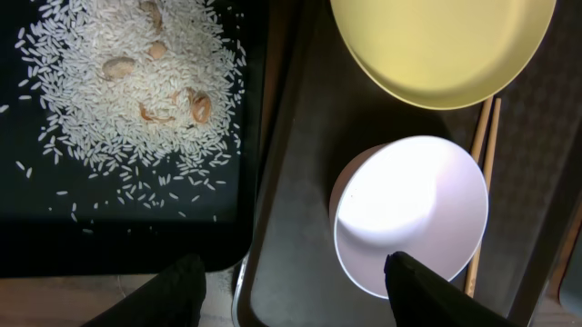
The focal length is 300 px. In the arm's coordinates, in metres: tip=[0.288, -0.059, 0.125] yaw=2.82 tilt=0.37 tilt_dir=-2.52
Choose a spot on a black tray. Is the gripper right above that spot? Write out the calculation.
Black tray: at (47, 245)
Where the gripper would land: (256, 189)
Offset right in the image ≈ -0.135 m
Offset up in the image ≈ -0.037 m
Image right, in the arm's axes = (cos(yaw), sin(yaw)) = (cos(2.82), sin(2.82)) = (-0.949, 0.316)
Image up, in the arm's axes = (-sin(yaw), cos(yaw)) = (-0.316, -0.949)
Move = offset right · image right + offset up · image up = -0.135 · (-0.949, 0.316) + (-0.037) · (-0.316, -0.949) = (0.140, -0.008) m
Goal = tip + move = (0.288, -0.059) + (0.140, -0.008) = (0.428, -0.067) m
Distance to move = √(0.140² + (-0.008)²) = 0.140 m
Lined up (within 0.02 m)? 0.140 ≥ 0.02, so no
